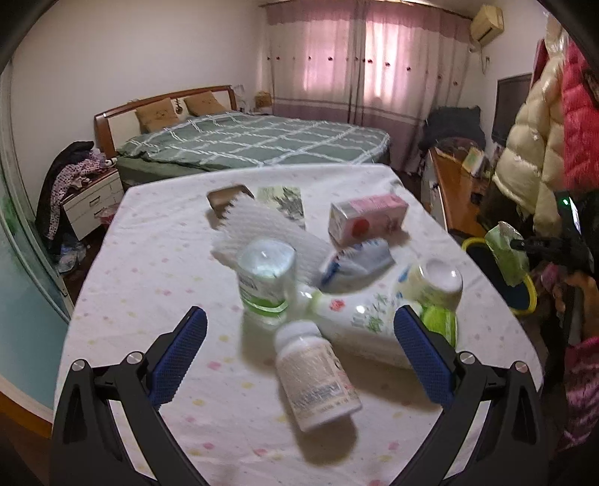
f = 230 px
<question>Which of these two is further from the camera: the green label seen at x=265, y=305, point x=172, y=258? Answer in a sentence.</question>
<answer>Point x=172, y=258 is further.</answer>
<question>Using depth, how far is the pink carton seen at x=367, y=215 from the cloth-covered table seen at x=150, y=262? Tell me briefly.</question>
<answer>308 millimetres or so.</answer>
<question>quick check: the white pill bottle seen at x=318, y=378 or the pink carton seen at x=367, y=215 closer to cam? Answer in a sentence.</question>
<answer>The white pill bottle is nearer the lens.</answer>
<question>How far does the cloth-covered table seen at x=150, y=262 lie from the point of view of this shot? Tell me briefly.</question>
<answer>275 millimetres, roughly.</answer>
<question>How far off is point x=428, y=252 from whoever took this picture? Tell me briefly.</question>
<answer>Roughly 312 millimetres from the viewpoint.</answer>
<question>Need depth of point x=388, y=85 from the camera. Tell me briefly.</question>
<answer>Somewhere near 2256 millimetres.</answer>
